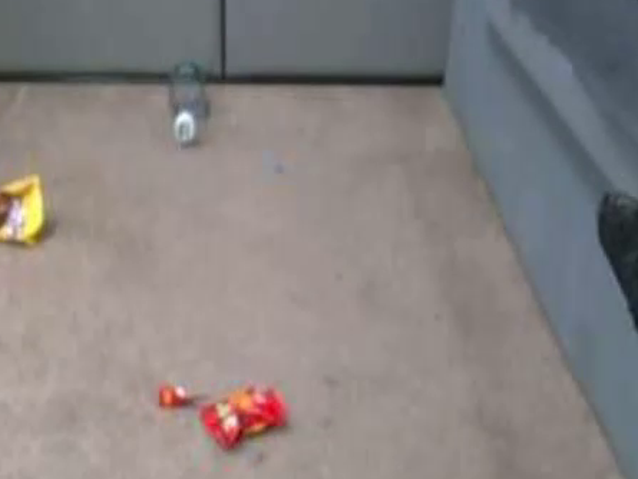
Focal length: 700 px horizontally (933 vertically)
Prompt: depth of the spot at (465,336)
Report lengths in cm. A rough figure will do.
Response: 82 centimetres

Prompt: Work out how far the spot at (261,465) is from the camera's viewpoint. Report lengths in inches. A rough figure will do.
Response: 26 inches

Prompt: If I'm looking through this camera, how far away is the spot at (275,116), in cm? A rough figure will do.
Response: 122 centimetres

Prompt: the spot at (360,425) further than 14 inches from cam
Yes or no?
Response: yes

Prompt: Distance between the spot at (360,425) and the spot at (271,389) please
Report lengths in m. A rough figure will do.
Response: 0.10 metres

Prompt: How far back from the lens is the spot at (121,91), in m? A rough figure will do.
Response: 1.27 metres

